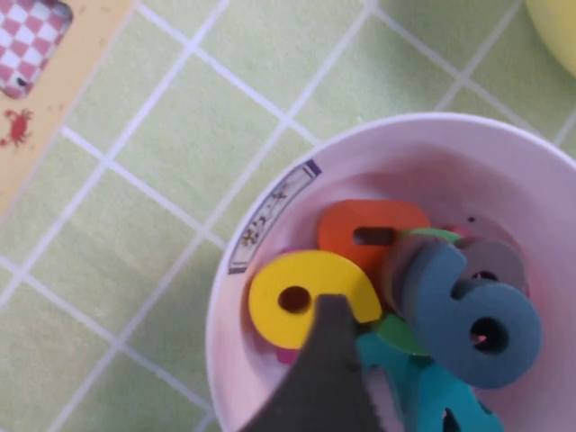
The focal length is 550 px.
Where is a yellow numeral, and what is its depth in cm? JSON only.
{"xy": [306, 292], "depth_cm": 17.0}
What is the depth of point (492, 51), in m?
0.197
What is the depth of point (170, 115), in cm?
19.2
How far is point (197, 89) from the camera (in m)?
0.193
